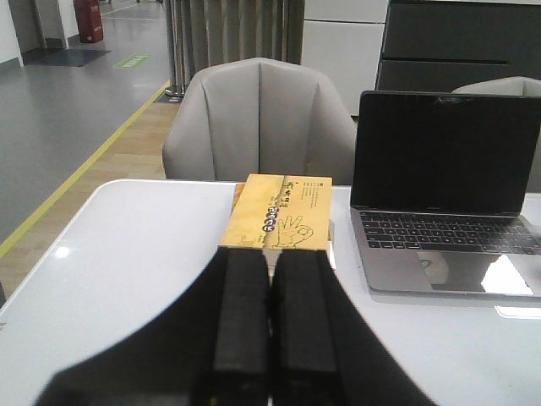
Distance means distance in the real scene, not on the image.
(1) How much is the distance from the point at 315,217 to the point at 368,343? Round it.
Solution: 52 centimetres.
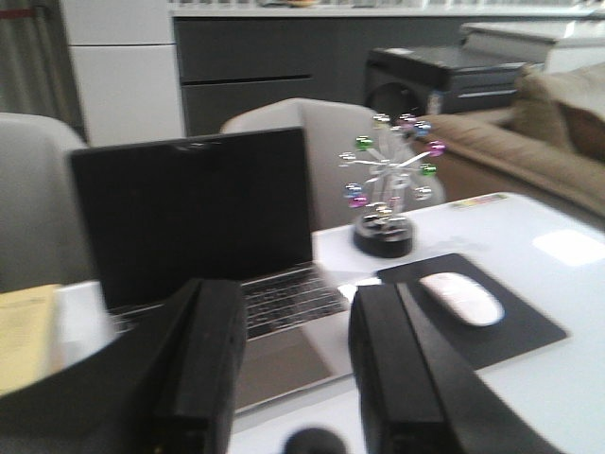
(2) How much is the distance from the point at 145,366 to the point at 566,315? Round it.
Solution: 67 centimetres.
